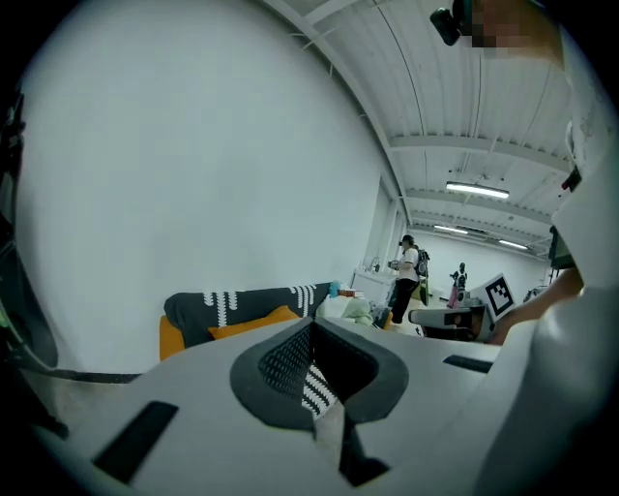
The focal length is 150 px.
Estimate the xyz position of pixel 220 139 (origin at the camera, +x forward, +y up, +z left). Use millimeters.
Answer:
(537, 520, 425)

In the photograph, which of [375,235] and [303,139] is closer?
[303,139]

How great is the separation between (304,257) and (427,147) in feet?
7.69

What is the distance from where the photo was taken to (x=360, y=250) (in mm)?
1965

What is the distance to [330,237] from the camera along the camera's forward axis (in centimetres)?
135.9

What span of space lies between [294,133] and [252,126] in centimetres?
31.4

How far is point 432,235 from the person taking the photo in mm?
4184

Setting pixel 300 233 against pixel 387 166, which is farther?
pixel 387 166

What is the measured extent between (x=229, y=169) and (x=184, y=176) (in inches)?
8.60

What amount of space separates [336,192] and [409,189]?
300.6 centimetres

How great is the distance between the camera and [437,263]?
399.0 centimetres

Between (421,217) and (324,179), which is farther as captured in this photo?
(421,217)

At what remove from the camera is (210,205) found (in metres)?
0.59

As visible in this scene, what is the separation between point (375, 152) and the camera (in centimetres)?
187.5

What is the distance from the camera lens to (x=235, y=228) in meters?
0.71

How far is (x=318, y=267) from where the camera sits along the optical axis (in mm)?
1311

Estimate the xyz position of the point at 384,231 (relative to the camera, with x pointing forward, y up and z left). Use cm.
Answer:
(318.1, 39.3, -176.4)
